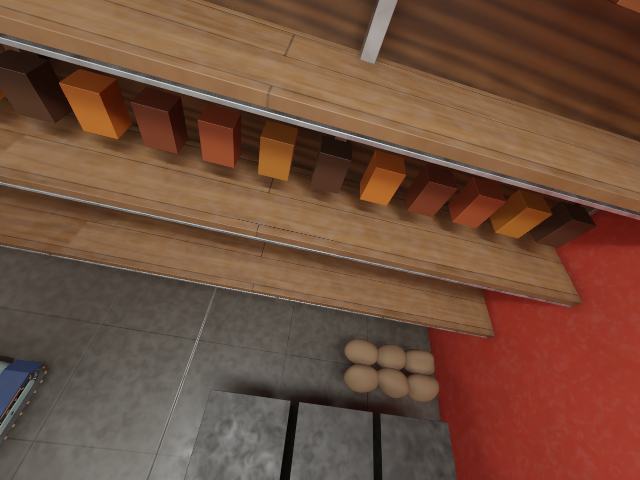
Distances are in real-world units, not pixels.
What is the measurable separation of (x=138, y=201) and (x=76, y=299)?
1.144 metres

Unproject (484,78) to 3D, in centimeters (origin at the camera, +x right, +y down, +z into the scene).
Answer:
(46.7, -45.9, 76.9)

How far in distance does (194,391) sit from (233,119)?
133.6 centimetres

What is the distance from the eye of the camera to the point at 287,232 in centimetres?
86.0

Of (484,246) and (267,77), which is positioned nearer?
(267,77)

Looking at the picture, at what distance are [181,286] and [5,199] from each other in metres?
0.839

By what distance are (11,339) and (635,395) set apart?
8.188ft

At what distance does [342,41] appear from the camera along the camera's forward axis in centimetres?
73.1

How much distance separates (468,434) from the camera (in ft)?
4.458

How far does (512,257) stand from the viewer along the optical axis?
1.043 metres

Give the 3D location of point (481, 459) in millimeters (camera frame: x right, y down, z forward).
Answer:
(750, 1019, 1257)

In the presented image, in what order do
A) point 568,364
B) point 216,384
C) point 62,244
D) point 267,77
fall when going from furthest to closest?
1. point 216,384
2. point 62,244
3. point 568,364
4. point 267,77

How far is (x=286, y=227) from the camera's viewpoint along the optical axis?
0.870 metres

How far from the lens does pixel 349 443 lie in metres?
0.934

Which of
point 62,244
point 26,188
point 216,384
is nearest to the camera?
point 26,188

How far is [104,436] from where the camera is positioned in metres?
1.206

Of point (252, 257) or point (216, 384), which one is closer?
point (252, 257)

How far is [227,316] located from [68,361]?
0.751 meters

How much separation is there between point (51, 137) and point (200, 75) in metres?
0.737

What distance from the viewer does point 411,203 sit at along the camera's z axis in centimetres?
84.9

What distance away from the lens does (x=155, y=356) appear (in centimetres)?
142.1

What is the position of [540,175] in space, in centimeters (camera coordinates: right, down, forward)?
(47.0, -13.7, 57.7)

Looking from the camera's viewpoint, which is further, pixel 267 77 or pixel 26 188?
pixel 26 188
